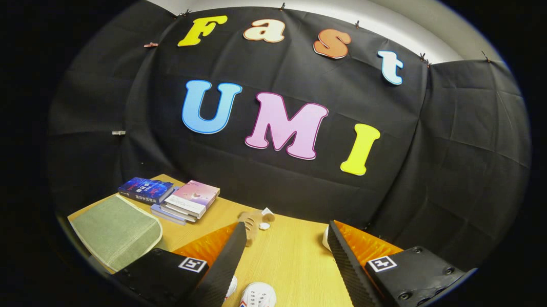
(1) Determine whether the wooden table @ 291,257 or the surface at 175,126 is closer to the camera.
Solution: I'd say the wooden table @ 291,257.
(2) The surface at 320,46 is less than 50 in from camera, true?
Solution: yes
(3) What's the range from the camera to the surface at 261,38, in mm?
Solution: Around 724 mm.
